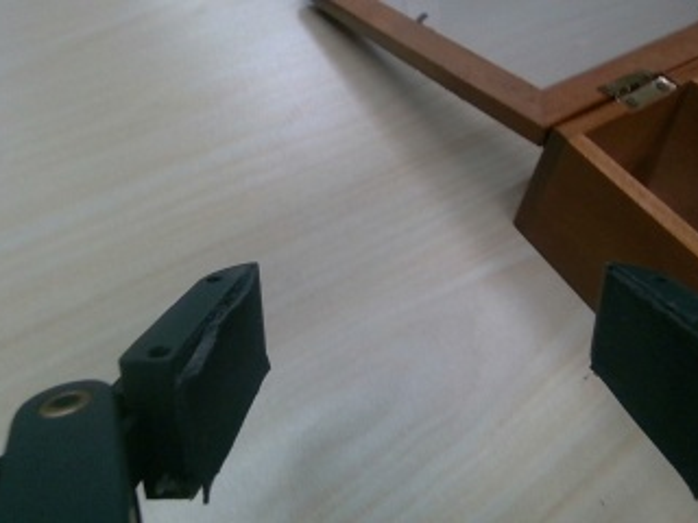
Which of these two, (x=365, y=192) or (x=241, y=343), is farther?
(x=365, y=192)

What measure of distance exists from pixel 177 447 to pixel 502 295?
0.14 m

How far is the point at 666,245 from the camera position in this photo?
13.1cm

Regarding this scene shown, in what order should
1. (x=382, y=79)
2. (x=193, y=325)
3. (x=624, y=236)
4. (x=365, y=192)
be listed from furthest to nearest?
(x=382, y=79), (x=365, y=192), (x=624, y=236), (x=193, y=325)

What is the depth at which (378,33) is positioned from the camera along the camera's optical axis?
22.3 cm

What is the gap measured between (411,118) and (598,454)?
163 millimetres

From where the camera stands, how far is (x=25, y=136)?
8.89 inches

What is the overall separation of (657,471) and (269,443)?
12.2 cm

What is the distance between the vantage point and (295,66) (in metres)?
0.25

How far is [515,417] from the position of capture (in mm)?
152

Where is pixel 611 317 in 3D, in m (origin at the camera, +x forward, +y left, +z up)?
(0.089, -0.052, -0.011)

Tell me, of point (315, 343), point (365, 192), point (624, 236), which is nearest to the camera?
point (624, 236)

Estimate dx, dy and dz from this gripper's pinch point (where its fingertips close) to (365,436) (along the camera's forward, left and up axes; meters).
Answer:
(0.038, 0.012, -0.048)

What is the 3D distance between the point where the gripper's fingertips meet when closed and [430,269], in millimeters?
72

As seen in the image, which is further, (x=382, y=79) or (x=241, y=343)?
(x=382, y=79)

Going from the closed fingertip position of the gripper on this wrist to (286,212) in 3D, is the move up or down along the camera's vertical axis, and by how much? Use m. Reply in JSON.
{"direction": "up", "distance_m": 0.028}

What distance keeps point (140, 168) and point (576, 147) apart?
6.98 inches

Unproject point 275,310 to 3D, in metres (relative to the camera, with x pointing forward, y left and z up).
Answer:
(0.175, 0.026, -0.018)

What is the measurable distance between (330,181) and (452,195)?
0.05 metres

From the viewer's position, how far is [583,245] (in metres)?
0.16

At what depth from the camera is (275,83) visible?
243 mm

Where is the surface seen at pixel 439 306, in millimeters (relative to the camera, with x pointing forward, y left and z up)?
(174, -34, -17)

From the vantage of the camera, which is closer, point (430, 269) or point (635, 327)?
point (635, 327)

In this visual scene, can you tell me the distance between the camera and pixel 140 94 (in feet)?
0.79

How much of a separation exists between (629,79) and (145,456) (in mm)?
191

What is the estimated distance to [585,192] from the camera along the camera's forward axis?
0.15 m

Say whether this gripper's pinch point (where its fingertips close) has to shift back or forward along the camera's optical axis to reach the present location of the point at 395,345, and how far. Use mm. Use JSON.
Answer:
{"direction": "forward", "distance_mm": 54}
